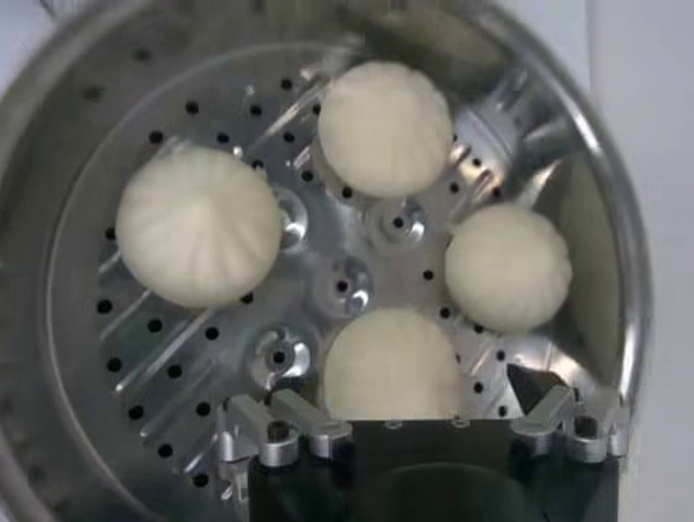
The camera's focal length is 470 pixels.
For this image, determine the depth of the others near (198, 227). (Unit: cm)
~20.1 centimeters
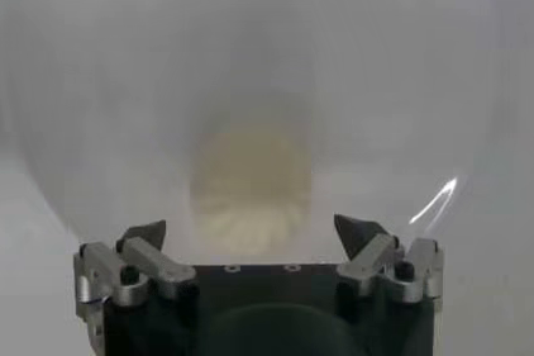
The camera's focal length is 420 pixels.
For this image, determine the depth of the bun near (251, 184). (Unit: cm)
~27.9 centimeters
